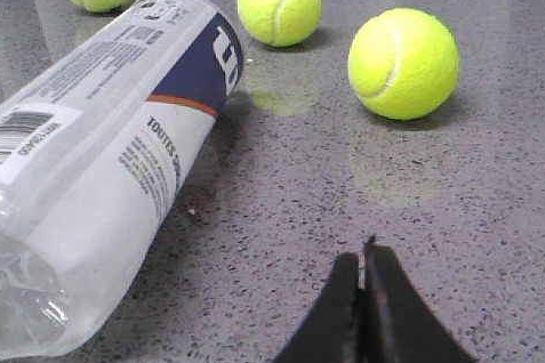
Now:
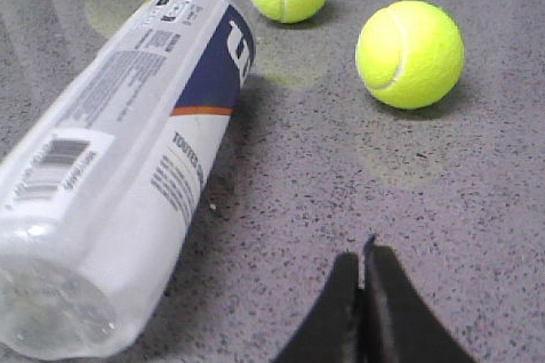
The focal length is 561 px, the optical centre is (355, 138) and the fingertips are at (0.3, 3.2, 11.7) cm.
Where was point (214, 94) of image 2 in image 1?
[197, 89]
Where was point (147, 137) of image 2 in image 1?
[119, 116]
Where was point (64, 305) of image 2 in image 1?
[11, 291]
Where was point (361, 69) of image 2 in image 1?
[353, 78]
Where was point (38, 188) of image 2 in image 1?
out of view
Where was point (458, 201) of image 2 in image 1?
[457, 204]
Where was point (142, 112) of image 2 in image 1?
[115, 93]
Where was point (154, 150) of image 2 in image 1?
[126, 129]
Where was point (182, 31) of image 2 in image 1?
[165, 28]
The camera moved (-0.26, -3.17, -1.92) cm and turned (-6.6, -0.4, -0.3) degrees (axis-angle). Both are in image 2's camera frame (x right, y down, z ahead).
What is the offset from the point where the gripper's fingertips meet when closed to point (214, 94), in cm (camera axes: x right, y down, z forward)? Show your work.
In image 1: (197, 89)
Lens distortion: small
Without the rotation = (197, 89) rotated by (6.6, 0.4, 0.3) degrees = (199, 22)
Shift in y = 22 - 94 = -72 px
Pixels from centre = 22 - 138 = -116 px
Depth = (focal length * move down - pixels from centre * move ahead) / shift = (561 * (-3.17) - (-116) * (-1.92)) / (-72) = (-1778.37 - 222.72) / (-72) = -2001.09 / (-72) = 27.8 cm
Right of the camera = (x - centre x) * depth / focal length = (214 - 355) * 27.8 / 561 = -7.0 cm
Down from the camera = (y - centre y) * depth / focal length = (94 - 138) * 27.8 / 561 = -2.2 cm
From the fingertips = (right, down, depth) - fingertips = (-7.0, -2.2, 27.8) - (0.3, 3.2, 11.7) = (-7.3, -5.4, 16.1) cm
If I closed now, would that point be between the fingertips? no
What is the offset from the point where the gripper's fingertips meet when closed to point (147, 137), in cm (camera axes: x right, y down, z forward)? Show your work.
In image 1: (119, 116)
Lens distortion: small
Without the rotation = (119, 116) rotated by (6.6, 0.4, 0.3) degrees = (121, 50)
Shift in y = 50 - 137 = -87 px
Pixels from centre = 50 - 138 = -88 px
Depth = (focal length * move down - pixels from centre * move ahead) / shift = (561 * (-3.17) - (-88) * (-1.92)) / (-87) = (-1778.37 - 168.96) / (-87) = -1947.33 / (-87) = 22.4 cm
Right of the camera = (x - centre x) * depth / focal length = (147 - 355) * 22.4 / 561 = -8.3 cm
Down from the camera = (y - centre y) * depth / focal length = (137 - 138) * 22.4 / 561 = 0.0 cm
From the fingertips = (right, down, depth) - fingertips = (-8.3, 0.0, 22.4) - (0.3, 3.2, 11.7) = (-8.6, -3.2, 10.7) cm
If I closed now, would that point be between the fingertips? no
